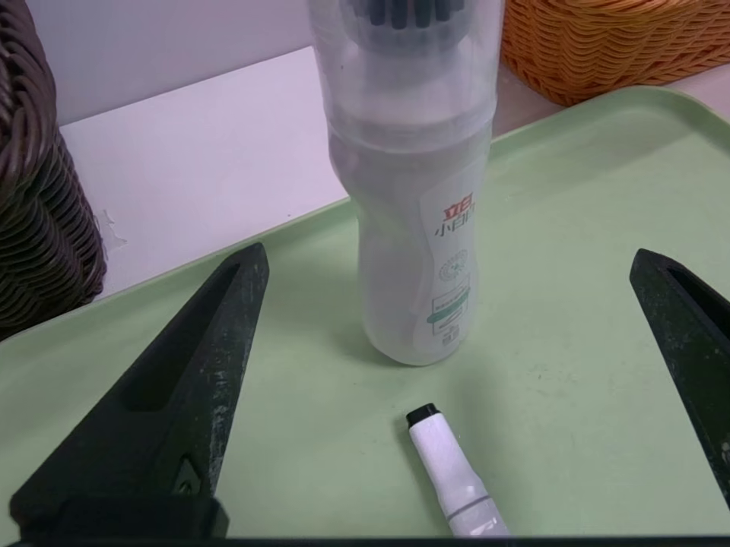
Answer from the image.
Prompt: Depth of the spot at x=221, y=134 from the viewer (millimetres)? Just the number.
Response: 308

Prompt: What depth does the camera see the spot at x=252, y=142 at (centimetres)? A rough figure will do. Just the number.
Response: 30

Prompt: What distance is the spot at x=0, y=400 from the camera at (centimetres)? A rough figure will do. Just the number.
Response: 21

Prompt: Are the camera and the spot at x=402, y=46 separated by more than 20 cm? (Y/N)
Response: N

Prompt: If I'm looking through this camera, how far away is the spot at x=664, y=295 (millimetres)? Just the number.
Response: 100

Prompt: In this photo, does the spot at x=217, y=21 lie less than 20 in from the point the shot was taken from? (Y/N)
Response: Y

